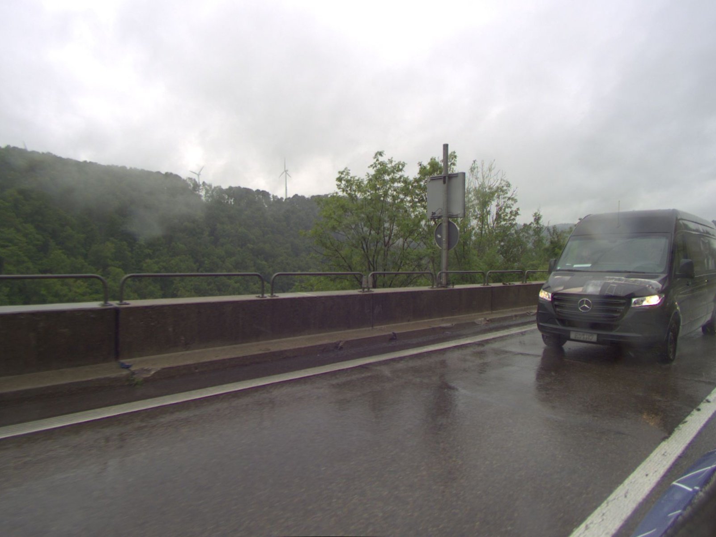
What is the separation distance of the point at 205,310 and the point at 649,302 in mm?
6816

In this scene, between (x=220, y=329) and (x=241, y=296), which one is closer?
(x=220, y=329)

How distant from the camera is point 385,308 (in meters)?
9.56

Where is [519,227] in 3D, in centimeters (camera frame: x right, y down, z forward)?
(1524, -381, 4319)

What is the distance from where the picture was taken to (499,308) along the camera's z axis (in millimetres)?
13020

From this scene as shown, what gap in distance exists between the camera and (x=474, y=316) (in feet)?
37.3

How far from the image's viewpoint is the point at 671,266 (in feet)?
24.7

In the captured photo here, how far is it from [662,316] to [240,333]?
6519mm

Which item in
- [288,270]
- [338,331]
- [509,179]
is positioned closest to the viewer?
[288,270]

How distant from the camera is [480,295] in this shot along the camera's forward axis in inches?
483

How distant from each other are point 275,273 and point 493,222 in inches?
1232

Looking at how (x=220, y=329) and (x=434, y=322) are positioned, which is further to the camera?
(x=434, y=322)

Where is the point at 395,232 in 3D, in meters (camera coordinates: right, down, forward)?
(1.79, -1.71, 21.88)

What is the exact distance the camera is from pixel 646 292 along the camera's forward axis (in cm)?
717

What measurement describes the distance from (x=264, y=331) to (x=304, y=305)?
0.92 m

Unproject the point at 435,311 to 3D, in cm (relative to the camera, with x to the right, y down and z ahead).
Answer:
(185, 99, 1084)

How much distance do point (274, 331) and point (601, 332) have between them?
5291mm

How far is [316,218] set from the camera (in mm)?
18850

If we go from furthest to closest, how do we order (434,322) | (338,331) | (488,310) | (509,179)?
(509,179) > (488,310) > (434,322) > (338,331)

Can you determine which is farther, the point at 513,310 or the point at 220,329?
the point at 513,310

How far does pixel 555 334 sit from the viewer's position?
336 inches

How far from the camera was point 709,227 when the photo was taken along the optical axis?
9.86m

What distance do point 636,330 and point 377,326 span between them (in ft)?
14.6
